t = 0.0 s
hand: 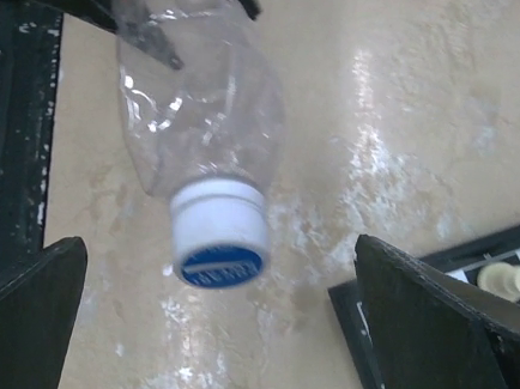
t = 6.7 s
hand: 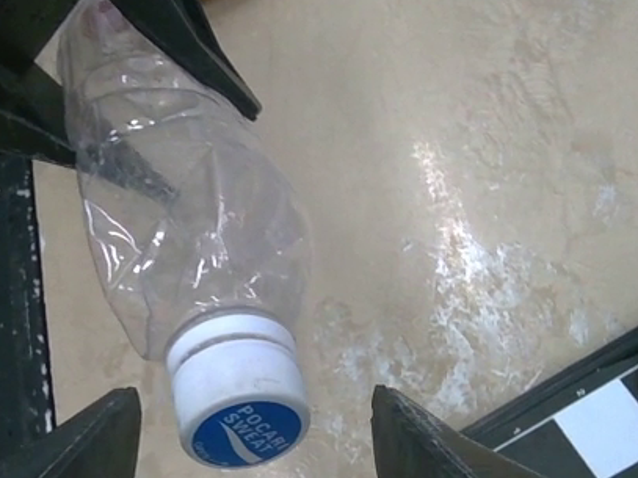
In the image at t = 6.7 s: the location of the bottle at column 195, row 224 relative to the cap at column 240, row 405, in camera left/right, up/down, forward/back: 1 cm left, 4 cm up and 2 cm forward
